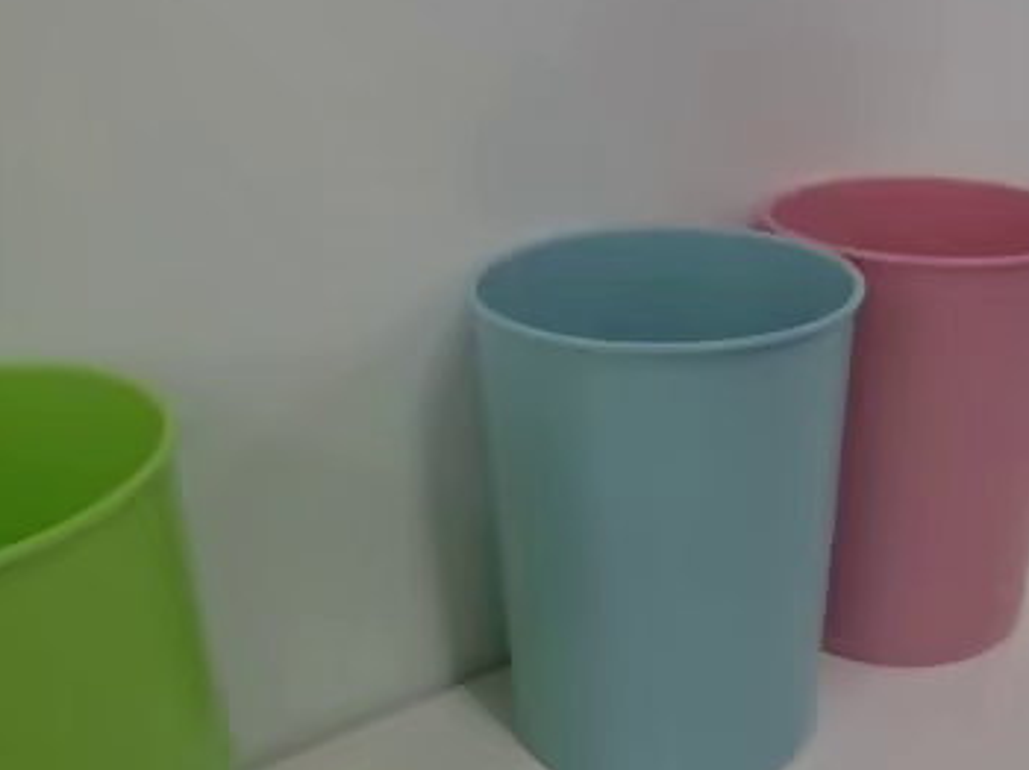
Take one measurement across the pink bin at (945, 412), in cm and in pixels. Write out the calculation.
Actual size ≈ 27.0 cm
Edges: (924, 177), (924, 665)
Size in pixels = 665 - 177 = 488 px
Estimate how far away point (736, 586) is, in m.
0.482
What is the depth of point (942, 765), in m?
0.549
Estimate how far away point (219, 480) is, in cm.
49.1
